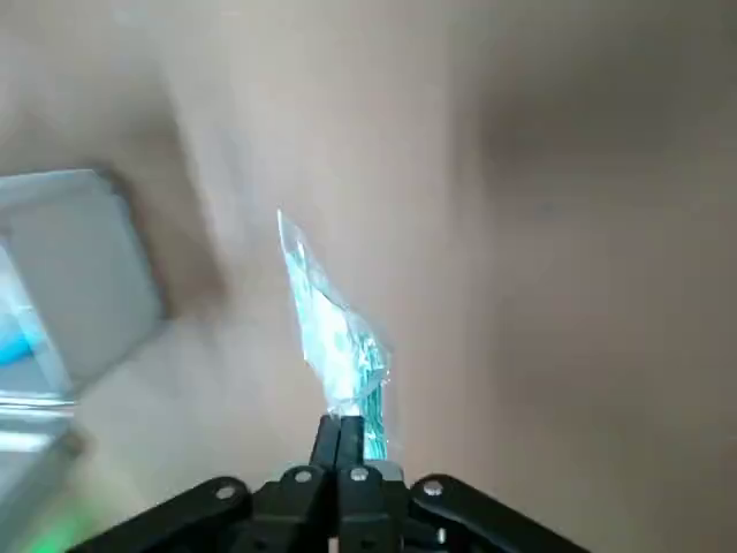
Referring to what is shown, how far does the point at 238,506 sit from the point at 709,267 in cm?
33.4

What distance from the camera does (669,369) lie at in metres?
0.339

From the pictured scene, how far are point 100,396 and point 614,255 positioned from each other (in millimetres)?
565

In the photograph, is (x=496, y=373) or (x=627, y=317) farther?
(x=496, y=373)

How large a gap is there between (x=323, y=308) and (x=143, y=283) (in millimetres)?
253

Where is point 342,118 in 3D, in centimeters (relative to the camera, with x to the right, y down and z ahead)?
(-2.0, -11.5, 32.0)

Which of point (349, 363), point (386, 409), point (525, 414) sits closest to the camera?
point (349, 363)

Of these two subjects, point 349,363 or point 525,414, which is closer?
point 349,363

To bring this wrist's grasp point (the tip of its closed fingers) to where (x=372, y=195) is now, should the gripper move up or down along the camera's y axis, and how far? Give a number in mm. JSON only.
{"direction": "up", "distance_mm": 118}

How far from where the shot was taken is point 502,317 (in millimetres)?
356

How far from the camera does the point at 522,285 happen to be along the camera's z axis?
340 millimetres

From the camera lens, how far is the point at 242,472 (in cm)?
52.7

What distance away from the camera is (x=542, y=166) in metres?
0.300

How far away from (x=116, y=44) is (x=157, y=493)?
54.1 cm

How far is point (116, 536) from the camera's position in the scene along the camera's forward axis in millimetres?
88

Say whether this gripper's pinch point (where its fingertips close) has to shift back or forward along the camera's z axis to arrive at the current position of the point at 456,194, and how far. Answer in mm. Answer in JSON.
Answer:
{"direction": "forward", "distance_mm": 167}

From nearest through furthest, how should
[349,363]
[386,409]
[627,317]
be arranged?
[349,363] → [627,317] → [386,409]

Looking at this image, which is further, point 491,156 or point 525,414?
point 525,414

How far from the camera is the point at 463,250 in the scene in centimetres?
34.0

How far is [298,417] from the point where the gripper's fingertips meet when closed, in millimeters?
326

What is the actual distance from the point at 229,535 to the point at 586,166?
0.295m

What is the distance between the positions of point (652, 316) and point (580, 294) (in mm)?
53

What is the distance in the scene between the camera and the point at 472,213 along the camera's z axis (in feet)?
1.069

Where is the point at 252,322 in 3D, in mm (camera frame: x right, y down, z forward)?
(-111, 41, 422)

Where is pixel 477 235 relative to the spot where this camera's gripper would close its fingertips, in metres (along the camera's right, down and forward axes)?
(0.088, -0.087, 0.176)

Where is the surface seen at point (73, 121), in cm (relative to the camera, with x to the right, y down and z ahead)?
(-25.3, -13.4, 37.7)

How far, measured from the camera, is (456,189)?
12.65 inches
